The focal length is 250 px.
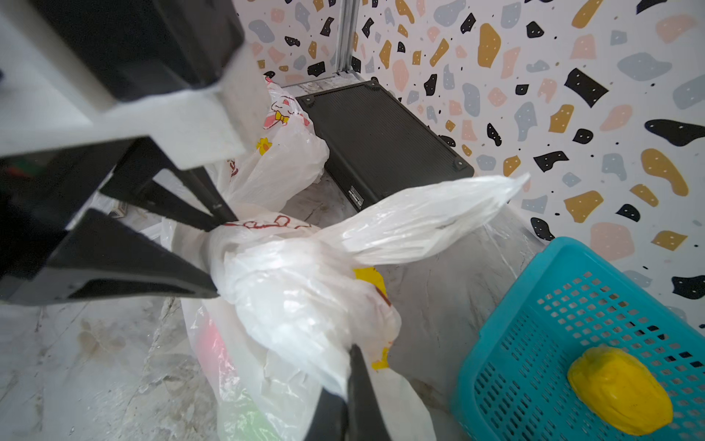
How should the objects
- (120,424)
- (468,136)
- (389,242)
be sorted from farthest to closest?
(468,136) > (120,424) > (389,242)

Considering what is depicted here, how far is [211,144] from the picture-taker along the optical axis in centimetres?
7.0

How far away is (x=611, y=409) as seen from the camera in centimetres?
25.7

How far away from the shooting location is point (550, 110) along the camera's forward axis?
0.382 m

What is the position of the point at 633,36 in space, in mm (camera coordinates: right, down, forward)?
(342, -203, 294)

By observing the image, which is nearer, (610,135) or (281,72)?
(610,135)

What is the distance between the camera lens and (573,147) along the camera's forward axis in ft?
1.229

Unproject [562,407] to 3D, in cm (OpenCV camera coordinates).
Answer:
(25.7, 20.9, 29.4)

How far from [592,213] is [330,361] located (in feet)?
1.621

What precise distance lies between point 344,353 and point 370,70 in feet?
2.323

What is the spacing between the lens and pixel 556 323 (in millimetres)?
340

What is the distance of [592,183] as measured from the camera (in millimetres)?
371

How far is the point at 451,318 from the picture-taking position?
336 millimetres

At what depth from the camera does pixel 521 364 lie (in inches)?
12.30

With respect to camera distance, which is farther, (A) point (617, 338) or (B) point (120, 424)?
(A) point (617, 338)

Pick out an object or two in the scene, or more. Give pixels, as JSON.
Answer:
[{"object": "knot", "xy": [286, 278]}]

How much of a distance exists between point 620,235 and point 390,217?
17.95 inches

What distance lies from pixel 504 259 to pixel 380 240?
0.375 metres
